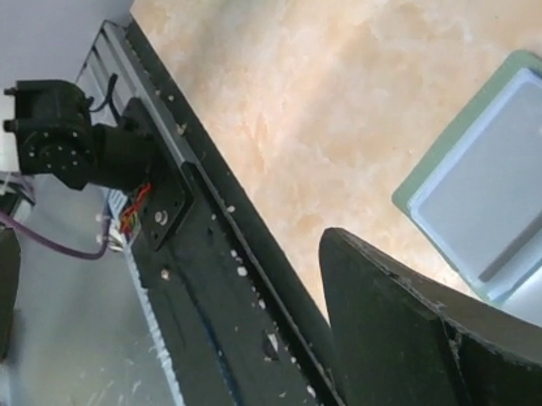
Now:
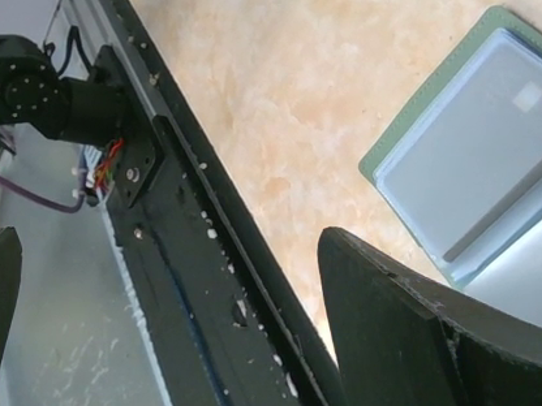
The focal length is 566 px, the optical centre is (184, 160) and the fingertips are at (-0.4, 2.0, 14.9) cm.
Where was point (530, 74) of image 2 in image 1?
out of view
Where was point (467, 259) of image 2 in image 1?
[503, 278]
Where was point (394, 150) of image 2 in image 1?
[426, 181]
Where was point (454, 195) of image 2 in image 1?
[487, 219]
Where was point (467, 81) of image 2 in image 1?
[495, 115]
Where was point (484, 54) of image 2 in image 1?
[509, 91]
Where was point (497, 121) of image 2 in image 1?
[524, 150]
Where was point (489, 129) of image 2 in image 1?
[517, 157]
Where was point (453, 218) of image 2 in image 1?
[486, 241]
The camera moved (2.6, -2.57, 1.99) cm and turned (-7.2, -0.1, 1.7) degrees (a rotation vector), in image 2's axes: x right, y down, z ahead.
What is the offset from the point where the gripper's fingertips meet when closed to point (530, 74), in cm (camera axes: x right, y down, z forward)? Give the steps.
Same point in image 1: out of view, so can't triangulate
Depth by eye ~ 22.9 cm
Right of the camera ~ 14.2 cm
Down from the camera ~ -3.5 cm
From the fingertips = (right, down, depth) - fingertips = (14.2, -3.5, 22.9) - (-0.4, 2.0, 14.9) = (14.6, -5.5, 8.0) cm
Is that point where the fingertips would close? no
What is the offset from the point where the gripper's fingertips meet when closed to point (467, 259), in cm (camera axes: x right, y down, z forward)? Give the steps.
Same point in image 1: (503, 278)
Lens distortion: small
With the camera's turn undone = (503, 278) rotated by (7.2, 0.1, -1.7) degrees = (501, 196)
Shift in y = 196 - 259 = -63 px
Pixels from centre = 196 - 160 = 36 px
Depth = (focal length * move down - pixels from centre * move ahead) / shift = (566 * (-2.57) - 36 * 1.99) / (-63) = (-1454.62 - 71.64) / (-63) = -1526.26 / (-63) = 24.2 cm
Right of the camera ~ 12.3 cm
Down from the camera ~ 4.3 cm
From the fingertips = (right, down, depth) - fingertips = (12.3, 4.3, 24.2) - (-0.4, 2.0, 14.9) = (12.7, 2.3, 9.3) cm
Is that point where the fingertips would close? no
